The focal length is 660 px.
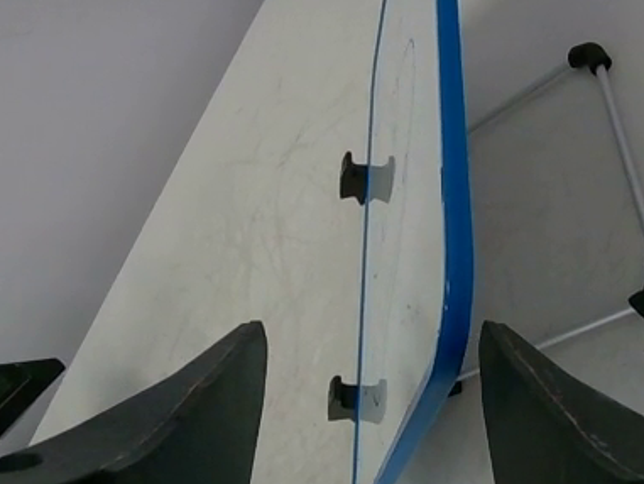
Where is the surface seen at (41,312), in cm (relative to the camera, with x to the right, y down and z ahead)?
(-33.0, 8.3, 80.2)

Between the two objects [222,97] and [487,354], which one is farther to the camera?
[222,97]

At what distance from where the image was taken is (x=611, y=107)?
0.307 meters

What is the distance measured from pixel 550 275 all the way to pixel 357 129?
23.5 cm

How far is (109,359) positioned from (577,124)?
1.768 ft

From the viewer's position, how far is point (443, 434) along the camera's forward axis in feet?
1.005

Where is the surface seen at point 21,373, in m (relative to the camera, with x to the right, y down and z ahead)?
(-0.198, 0.087, 0.448)

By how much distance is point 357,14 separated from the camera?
58.3 centimetres

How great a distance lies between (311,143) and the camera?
0.543 m

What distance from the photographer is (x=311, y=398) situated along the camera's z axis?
1.308 feet

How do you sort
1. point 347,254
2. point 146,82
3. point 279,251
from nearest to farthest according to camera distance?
point 347,254 → point 279,251 → point 146,82

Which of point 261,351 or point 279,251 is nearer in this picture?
point 261,351

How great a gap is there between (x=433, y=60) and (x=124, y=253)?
2.358 feet

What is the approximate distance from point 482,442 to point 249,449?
0.186 metres

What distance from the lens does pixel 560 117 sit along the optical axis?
334mm

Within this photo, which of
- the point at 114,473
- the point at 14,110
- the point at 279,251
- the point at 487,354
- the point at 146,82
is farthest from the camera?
the point at 146,82

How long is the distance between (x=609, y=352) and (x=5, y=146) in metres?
0.689

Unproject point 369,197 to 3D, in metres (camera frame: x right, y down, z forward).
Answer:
(0.029, -0.027, 0.398)

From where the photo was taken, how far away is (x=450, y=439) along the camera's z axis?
0.301 meters

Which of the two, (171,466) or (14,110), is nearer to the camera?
(171,466)

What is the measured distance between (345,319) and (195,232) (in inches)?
11.52

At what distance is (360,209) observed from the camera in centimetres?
44.5

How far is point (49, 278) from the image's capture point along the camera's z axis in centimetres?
79.8
